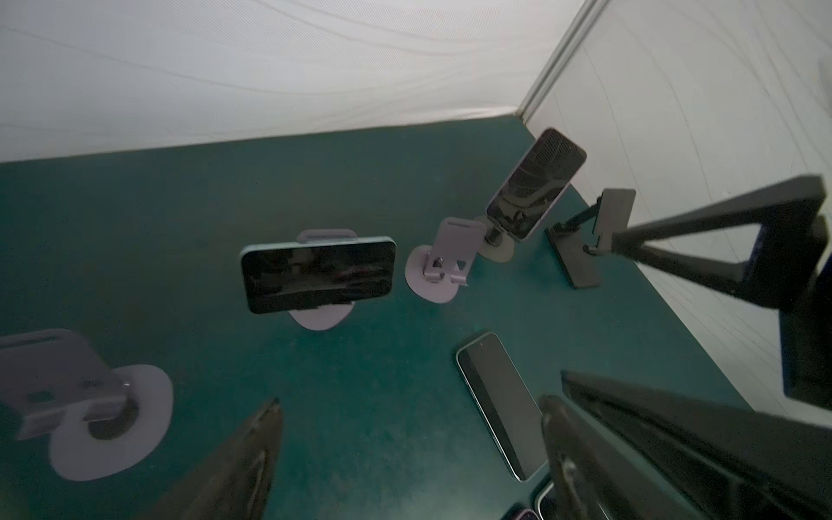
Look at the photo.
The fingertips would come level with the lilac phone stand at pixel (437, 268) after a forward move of 26.0cm.
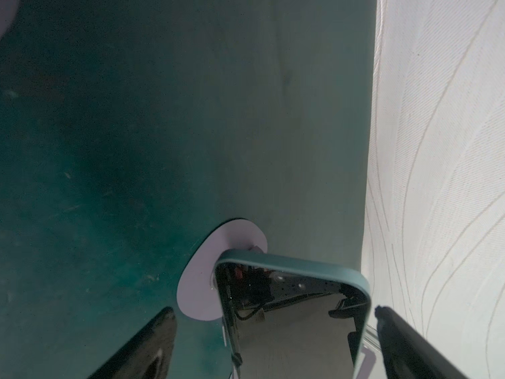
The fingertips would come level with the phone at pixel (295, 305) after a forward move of 0.8cm.
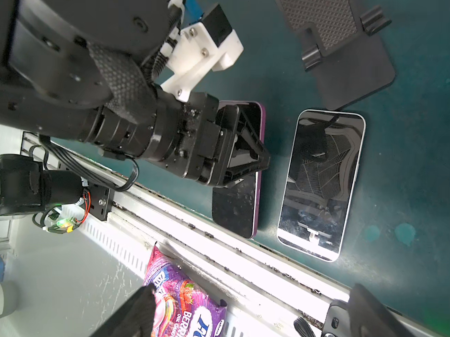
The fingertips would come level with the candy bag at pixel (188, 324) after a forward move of 12.7cm.
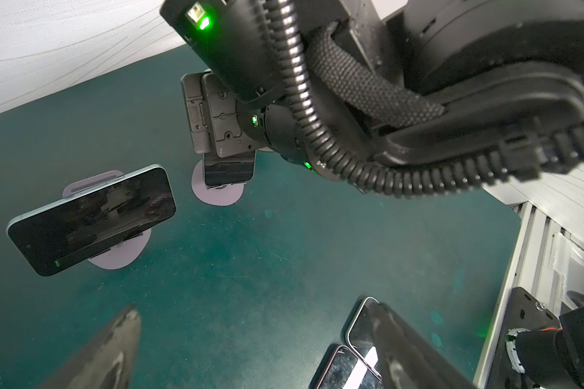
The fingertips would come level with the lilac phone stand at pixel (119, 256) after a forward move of 19.7cm.
